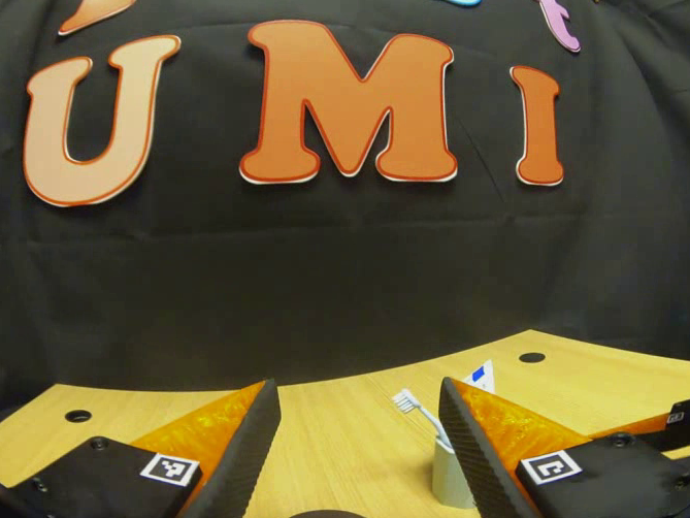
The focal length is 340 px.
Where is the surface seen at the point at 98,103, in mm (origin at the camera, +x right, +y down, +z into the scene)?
(-436, -294, 384)

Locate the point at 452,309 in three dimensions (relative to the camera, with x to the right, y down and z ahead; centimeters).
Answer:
(22.3, 12.2, 65.2)

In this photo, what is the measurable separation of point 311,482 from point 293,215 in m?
0.448

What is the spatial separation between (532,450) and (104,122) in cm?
65.4

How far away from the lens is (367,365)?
24.33 inches

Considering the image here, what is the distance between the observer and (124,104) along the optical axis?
1.309ft

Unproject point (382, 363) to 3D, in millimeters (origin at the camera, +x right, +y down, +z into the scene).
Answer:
(73, 240, 626)

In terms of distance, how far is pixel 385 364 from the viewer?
628 millimetres

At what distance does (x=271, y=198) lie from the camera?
20.22 inches

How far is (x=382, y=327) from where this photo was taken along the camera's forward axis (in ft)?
1.993

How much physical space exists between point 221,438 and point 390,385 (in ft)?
1.799

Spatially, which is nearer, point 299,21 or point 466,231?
point 299,21

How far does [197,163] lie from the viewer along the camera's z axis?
46.6cm

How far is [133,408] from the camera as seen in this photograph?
0.451m

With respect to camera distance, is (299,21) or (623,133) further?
(623,133)

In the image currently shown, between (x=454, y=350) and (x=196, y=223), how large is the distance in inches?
23.40

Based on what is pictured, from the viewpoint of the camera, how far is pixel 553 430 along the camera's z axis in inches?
3.06

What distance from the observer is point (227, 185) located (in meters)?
0.488

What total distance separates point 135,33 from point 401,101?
55.0cm

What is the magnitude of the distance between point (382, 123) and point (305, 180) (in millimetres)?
186
